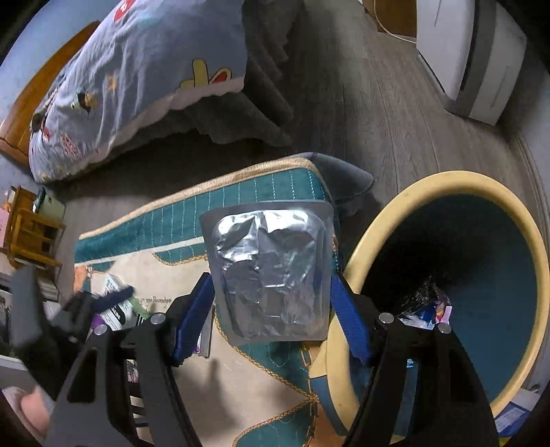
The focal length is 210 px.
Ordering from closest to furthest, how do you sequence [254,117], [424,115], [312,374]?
1. [312,374]
2. [254,117]
3. [424,115]

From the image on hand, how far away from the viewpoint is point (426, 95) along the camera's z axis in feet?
1.441

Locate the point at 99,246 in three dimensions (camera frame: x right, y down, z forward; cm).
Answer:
(-30.6, 3.7, 28.1)

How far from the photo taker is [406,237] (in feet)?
0.578

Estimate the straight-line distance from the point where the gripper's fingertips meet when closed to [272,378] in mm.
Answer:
102

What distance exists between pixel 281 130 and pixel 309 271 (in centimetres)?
39.5

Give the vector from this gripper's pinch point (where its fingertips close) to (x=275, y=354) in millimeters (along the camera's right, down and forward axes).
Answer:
(2, 76, 31)

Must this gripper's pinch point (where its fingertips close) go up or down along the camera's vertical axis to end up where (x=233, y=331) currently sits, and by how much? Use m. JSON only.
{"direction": "down", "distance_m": 0.029}

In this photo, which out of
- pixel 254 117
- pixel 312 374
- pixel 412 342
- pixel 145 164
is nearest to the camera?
pixel 412 342

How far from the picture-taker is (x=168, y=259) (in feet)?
0.747

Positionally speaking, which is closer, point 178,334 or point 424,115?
point 178,334

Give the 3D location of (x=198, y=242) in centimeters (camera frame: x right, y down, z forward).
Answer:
(-8.0, 1.9, 21.9)

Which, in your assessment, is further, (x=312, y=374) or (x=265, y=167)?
(x=265, y=167)

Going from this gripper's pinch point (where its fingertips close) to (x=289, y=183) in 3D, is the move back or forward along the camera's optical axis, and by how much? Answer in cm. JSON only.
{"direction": "forward", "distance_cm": 7.4}

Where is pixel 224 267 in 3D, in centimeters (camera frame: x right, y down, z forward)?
(-2.5, 2.2, 10.8)

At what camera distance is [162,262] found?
230 millimetres

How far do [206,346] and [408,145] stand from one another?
1.854 ft

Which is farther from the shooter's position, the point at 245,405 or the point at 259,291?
the point at 245,405

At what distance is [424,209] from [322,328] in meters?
0.126

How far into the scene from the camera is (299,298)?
11.3cm

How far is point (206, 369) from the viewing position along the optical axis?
6.82 inches

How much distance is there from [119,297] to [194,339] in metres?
0.171

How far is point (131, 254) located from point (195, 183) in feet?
1.168

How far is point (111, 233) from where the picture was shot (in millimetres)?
275

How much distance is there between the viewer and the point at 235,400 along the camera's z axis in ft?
0.505

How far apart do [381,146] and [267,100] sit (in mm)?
289

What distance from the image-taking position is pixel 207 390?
16.5 cm
